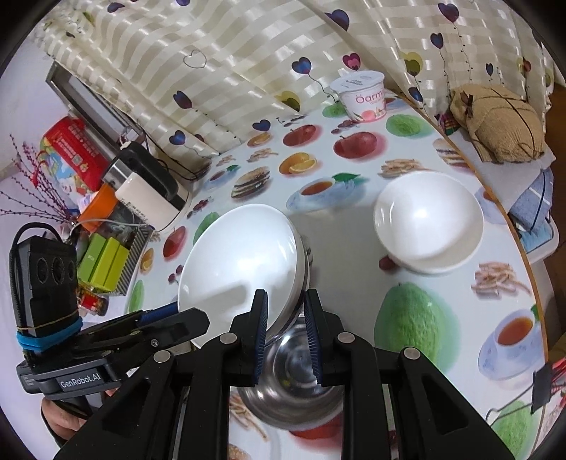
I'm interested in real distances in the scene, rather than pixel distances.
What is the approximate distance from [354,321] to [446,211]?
0.154 metres

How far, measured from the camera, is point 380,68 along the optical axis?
347 millimetres

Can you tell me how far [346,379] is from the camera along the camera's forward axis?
65mm

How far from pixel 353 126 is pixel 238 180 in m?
0.279

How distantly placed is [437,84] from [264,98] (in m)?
0.482

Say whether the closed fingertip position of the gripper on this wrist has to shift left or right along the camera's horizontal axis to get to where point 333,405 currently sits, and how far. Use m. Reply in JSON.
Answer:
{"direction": "right", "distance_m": 0.042}

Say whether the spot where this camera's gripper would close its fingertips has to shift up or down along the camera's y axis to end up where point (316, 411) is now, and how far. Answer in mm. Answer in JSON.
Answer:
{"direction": "down", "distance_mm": 116}

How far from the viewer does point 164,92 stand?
0.410m

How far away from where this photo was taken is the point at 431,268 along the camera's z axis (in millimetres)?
142

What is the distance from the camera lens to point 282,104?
480mm

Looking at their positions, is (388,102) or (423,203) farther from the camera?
(388,102)

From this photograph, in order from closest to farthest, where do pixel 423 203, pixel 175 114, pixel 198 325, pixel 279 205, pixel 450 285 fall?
pixel 198 325 → pixel 450 285 → pixel 423 203 → pixel 279 205 → pixel 175 114

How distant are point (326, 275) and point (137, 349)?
0.690 feet

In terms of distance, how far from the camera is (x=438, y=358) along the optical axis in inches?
5.63

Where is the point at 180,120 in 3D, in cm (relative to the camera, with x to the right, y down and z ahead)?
(-29.0, -34.1, 50.3)

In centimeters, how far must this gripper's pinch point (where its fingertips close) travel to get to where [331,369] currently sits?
6.6

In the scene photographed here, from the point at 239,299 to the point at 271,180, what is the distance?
0.281 meters

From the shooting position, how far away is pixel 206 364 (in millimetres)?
63

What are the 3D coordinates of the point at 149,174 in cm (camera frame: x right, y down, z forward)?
(-31.0, -15.3, 42.3)

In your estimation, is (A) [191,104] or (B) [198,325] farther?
(A) [191,104]

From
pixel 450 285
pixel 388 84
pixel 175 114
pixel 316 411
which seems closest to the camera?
pixel 316 411

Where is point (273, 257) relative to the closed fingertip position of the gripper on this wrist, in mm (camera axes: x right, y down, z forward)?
(-8, -23, 47)

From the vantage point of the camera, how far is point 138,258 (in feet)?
1.823

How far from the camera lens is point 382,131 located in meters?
0.340

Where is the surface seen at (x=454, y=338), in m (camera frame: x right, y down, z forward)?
(0.164, 0.094, 0.144)

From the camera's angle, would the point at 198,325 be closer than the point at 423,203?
Yes
